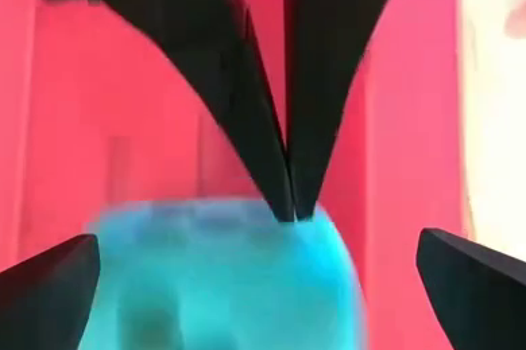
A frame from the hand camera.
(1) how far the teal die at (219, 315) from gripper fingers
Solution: approximately 2.6 centimetres
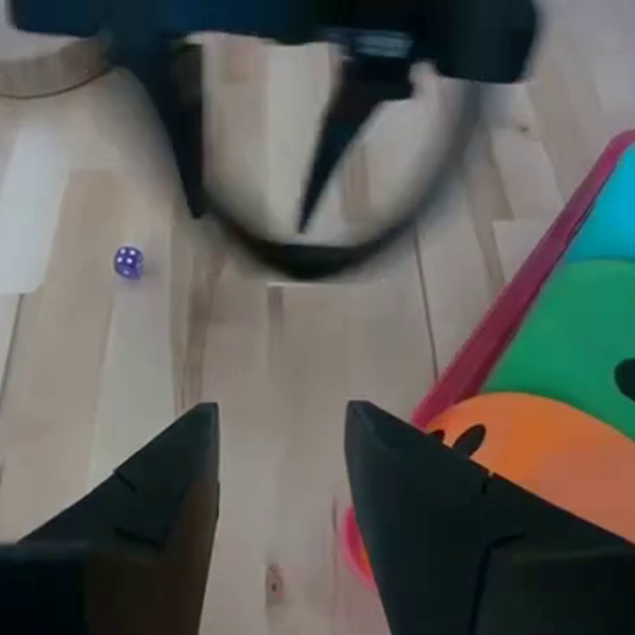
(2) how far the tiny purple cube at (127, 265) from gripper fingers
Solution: approximately 23.4 centimetres
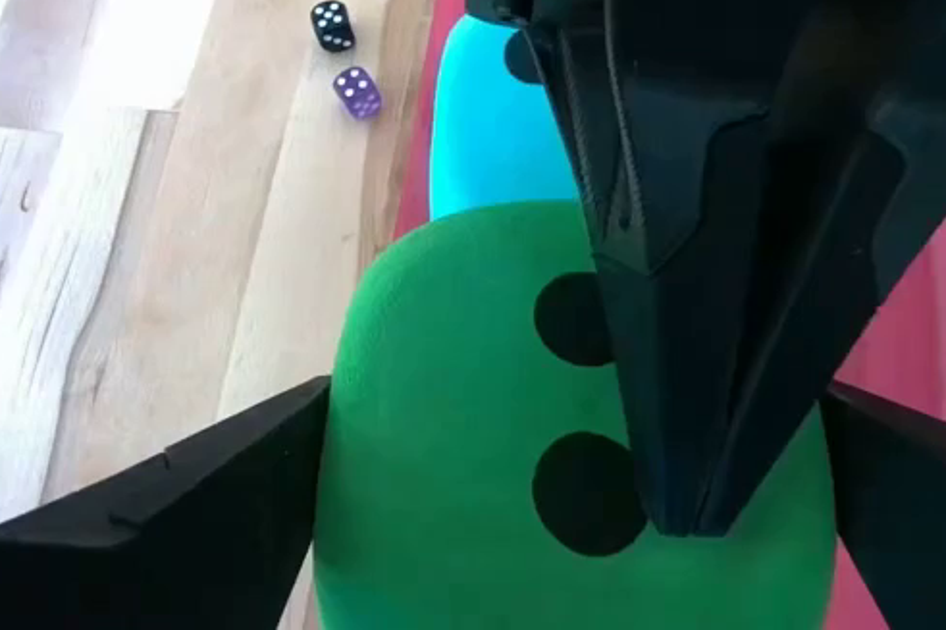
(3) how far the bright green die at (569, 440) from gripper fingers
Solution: approximately 2.2 centimetres
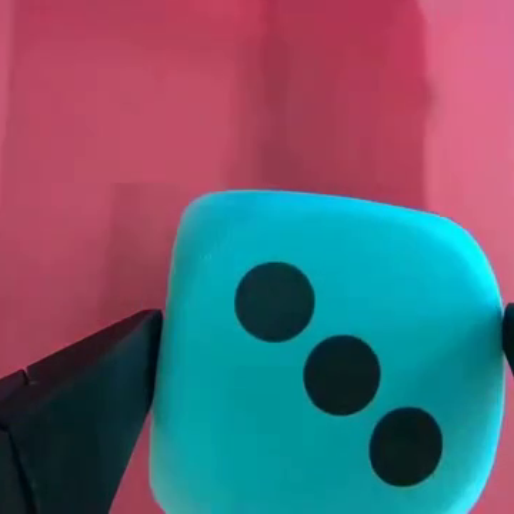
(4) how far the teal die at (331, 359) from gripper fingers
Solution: approximately 1.3 centimetres
